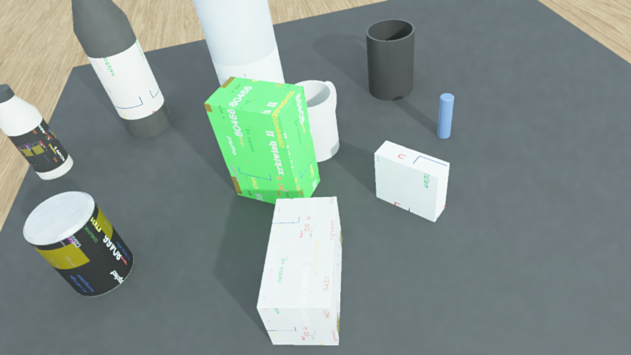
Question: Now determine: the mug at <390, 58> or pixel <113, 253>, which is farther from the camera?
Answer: mug at <390, 58>

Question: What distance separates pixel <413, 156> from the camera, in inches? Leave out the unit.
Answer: 19.8

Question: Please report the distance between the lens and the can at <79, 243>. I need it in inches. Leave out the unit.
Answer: 18.0

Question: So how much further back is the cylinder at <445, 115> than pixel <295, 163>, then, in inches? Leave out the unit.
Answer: 3.3

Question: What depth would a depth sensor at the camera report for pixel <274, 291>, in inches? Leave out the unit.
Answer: 15.8

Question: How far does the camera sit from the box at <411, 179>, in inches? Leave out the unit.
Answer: 19.9

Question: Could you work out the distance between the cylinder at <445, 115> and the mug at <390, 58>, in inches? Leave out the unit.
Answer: 5.1

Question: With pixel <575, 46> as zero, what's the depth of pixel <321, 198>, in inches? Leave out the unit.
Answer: -11.1

